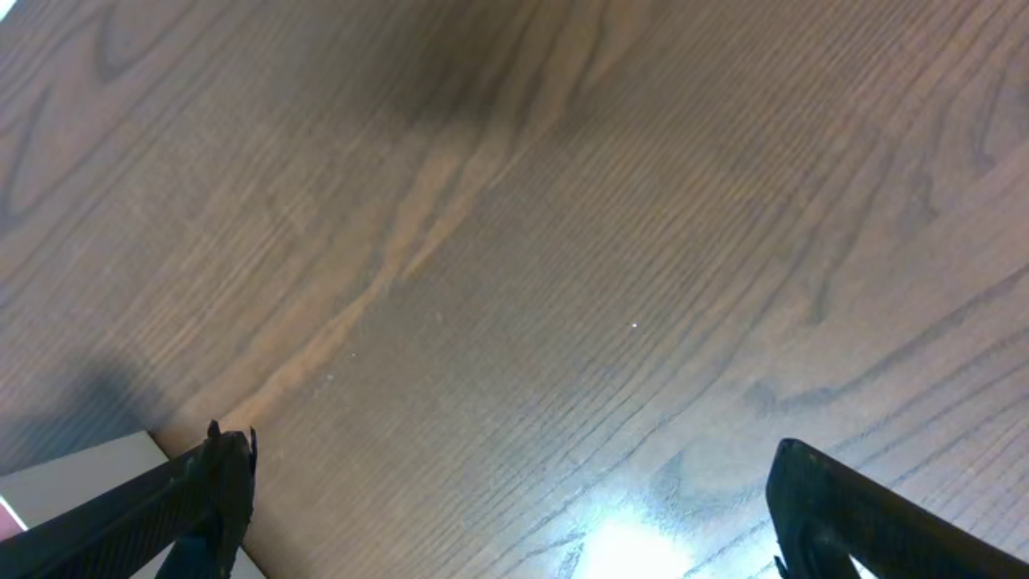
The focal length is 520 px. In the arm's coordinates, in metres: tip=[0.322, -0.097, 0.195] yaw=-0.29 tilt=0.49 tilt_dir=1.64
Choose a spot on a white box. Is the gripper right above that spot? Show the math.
White box: pixel (65, 484)
Spot straight below the gripper: (577, 359)
Offset right in the image ≈ -0.275 m
Offset up in the image ≈ -0.069 m
Image right, in the arm's axes = (cos(yaw), sin(yaw)) = (cos(-0.29), sin(-0.29)) = (0.958, -0.286)
Image up, in the arm's axes = (-sin(yaw), cos(yaw)) = (0.286, 0.958)
Move = offset right × image right + offset up × image up = -0.275 × (0.958, -0.286) + (-0.069) × (0.286, 0.958) = (-0.283, 0.013) m
Goal = tip + move = (0.322, -0.097) + (-0.283, 0.013) = (0.039, -0.084) m
Length of the move = √((-0.283)² + 0.013²) = 0.283 m
Lined up (within 0.02 m)? 0.283 ≥ 0.02, so no
